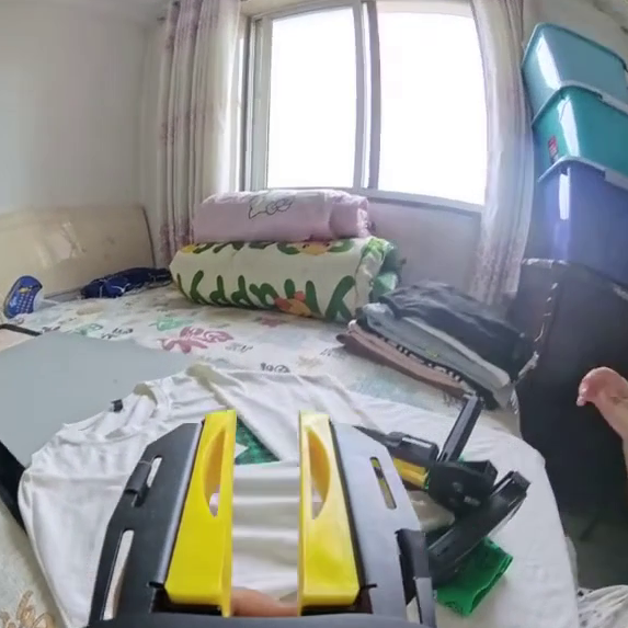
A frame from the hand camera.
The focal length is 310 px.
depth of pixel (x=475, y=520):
41.7cm
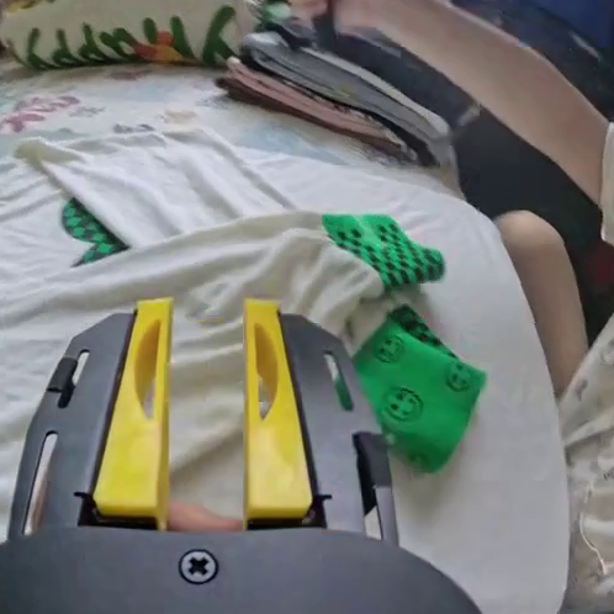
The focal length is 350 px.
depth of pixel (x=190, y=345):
44.7cm
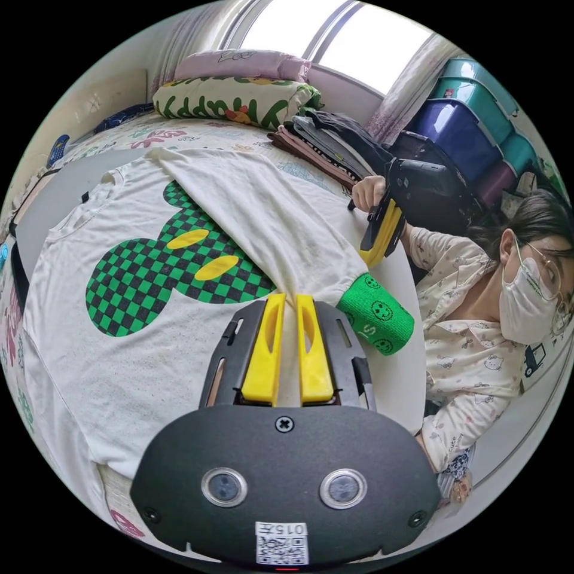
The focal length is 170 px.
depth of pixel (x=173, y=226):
33.4cm
